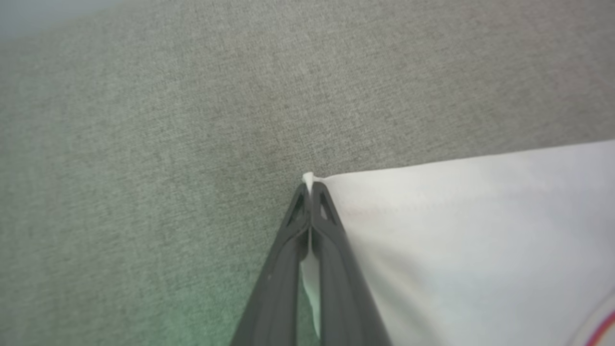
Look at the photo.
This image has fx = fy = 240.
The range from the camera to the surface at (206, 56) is nine centimetres.
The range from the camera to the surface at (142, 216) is nine centimetres.
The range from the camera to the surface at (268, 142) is nine centimetres.
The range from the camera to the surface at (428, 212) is ten centimetres.
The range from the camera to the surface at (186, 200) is nine centimetres.
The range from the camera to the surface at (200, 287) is eight centimetres.
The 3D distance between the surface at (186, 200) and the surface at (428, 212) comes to ten centimetres.
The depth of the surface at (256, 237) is eight centimetres.
